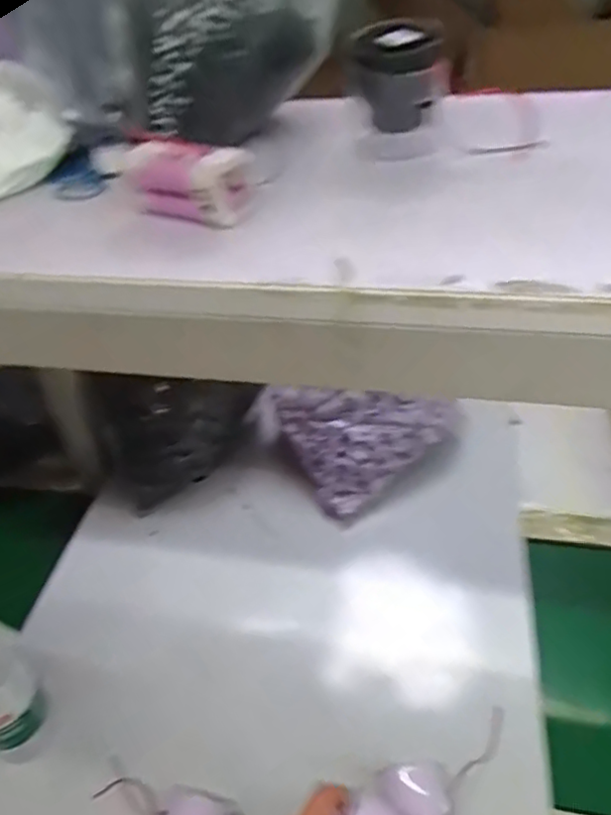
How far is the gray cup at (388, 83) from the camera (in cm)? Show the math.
Edges: (394, 18), (394, 133)
Real size ≈ 7.2 cm
Size in pixels = 133 - 18 = 115 px
Focal length ≈ 640 px
Distance = focal length * real size / size in pixels = 640 * 7.2 / 115 = 40.1 cm
